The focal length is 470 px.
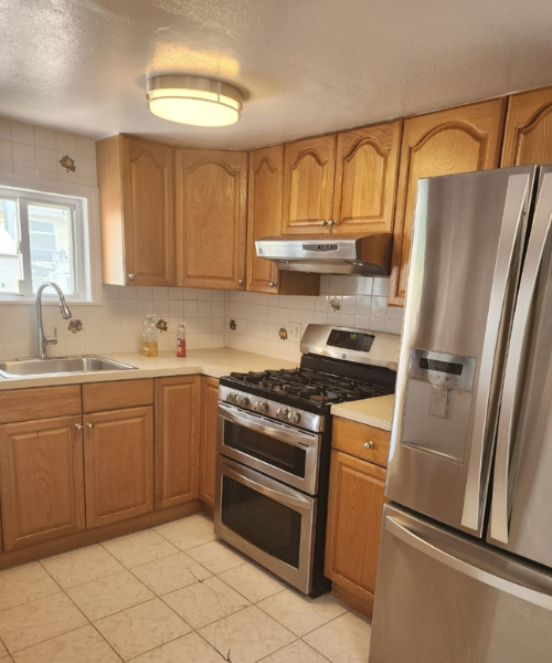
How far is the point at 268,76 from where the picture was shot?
168cm

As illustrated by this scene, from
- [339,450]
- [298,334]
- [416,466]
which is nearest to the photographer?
[416,466]

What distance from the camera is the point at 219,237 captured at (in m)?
2.81

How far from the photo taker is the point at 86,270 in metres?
2.83

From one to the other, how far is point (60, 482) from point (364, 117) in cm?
223

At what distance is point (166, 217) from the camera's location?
274 centimetres

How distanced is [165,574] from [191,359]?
3.78ft

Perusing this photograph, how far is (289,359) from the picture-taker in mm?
2934

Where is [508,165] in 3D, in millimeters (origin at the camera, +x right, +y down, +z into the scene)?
(851, -609, 1710)

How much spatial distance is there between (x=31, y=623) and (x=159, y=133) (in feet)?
7.60

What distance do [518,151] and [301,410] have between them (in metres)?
1.28

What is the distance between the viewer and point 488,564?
4.38ft

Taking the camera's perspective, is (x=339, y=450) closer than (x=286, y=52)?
No

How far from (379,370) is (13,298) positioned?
202 centimetres

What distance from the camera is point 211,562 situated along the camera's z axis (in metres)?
2.31

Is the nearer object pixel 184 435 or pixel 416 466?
pixel 416 466

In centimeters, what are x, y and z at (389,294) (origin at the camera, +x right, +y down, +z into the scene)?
(52, -17, 214)

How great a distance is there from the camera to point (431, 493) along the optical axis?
1.45m

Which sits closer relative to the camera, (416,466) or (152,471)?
(416,466)

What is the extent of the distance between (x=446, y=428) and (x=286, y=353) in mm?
1634

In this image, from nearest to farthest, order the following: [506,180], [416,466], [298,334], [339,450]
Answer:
[506,180] < [416,466] < [339,450] < [298,334]

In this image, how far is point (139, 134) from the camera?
8.27 feet

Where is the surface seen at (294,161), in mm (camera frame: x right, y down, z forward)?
(96, -897, 2471)
